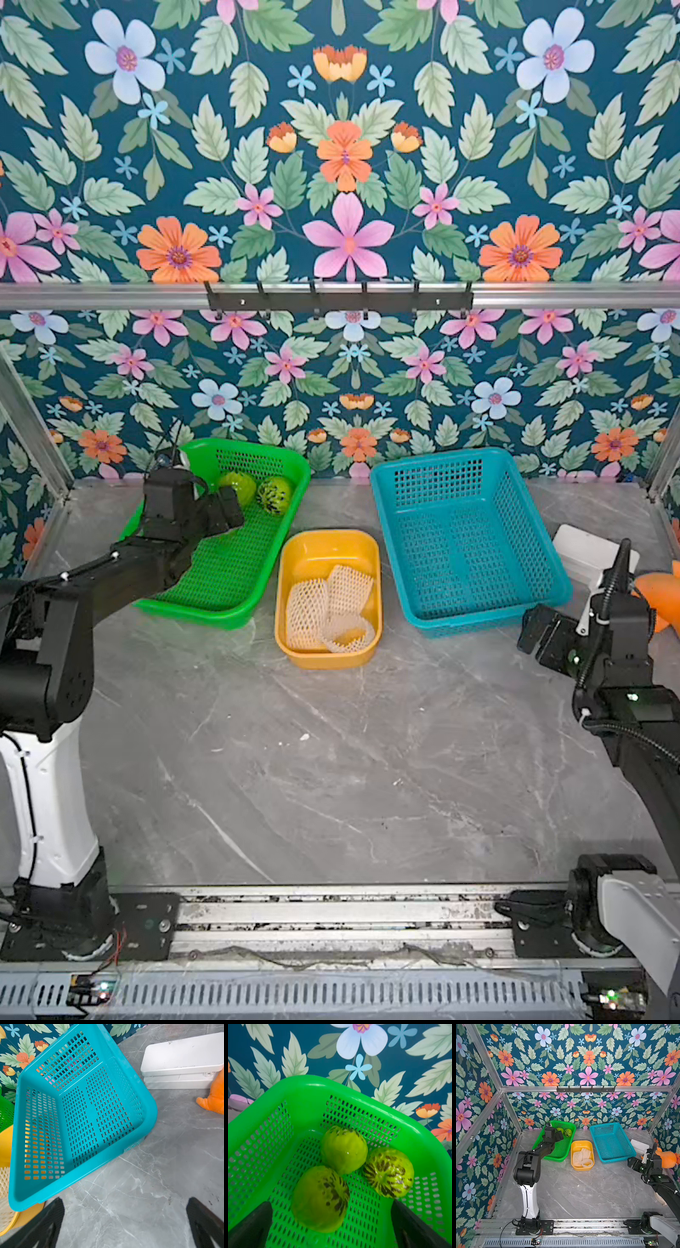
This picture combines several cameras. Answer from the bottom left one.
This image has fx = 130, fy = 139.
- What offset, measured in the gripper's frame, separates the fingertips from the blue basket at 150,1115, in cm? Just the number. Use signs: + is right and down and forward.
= [3.4, -3.7, 8.6]
